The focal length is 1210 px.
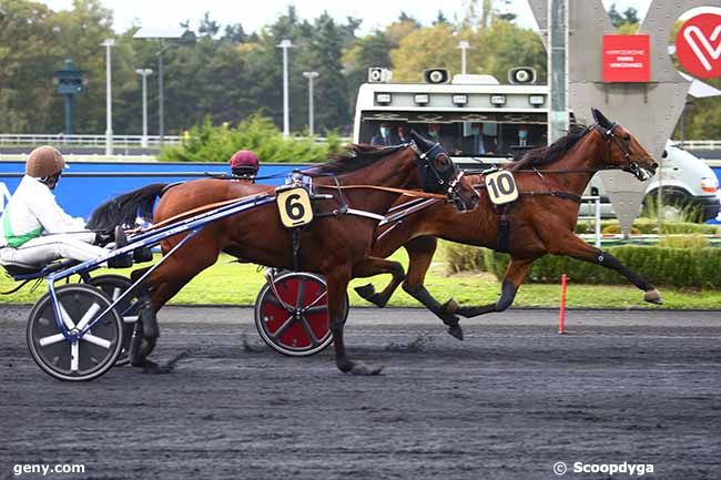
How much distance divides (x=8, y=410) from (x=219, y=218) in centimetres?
195

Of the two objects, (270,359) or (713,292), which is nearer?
(270,359)

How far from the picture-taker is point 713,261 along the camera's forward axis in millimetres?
13164

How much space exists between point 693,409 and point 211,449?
299cm

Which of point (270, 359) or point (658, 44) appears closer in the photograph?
point (270, 359)

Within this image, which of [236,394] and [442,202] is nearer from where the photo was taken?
[236,394]

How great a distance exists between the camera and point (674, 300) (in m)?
12.8

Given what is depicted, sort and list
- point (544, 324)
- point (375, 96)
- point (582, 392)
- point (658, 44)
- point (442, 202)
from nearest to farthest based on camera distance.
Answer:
1. point (582, 392)
2. point (442, 202)
3. point (544, 324)
4. point (658, 44)
5. point (375, 96)

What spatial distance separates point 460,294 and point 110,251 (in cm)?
545

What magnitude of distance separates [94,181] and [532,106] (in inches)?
268

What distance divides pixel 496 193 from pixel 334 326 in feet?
7.38

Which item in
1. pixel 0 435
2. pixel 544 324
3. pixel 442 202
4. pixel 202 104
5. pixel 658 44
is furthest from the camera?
pixel 202 104

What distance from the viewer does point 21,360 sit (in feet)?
29.6

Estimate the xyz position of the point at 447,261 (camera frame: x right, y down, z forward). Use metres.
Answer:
(1.04, 0.25, 14.35)

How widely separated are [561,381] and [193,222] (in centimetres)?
273

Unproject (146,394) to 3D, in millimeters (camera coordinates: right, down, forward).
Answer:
(-1363, 984, 7707)

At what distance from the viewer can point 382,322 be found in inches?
456

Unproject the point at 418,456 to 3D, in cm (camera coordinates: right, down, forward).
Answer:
(30, 110, 616)

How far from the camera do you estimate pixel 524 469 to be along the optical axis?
593cm

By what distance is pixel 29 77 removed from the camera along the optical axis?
6075 centimetres

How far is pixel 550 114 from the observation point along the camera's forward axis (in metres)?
13.9

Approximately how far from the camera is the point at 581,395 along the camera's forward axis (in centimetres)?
775

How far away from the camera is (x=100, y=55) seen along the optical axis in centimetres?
6569
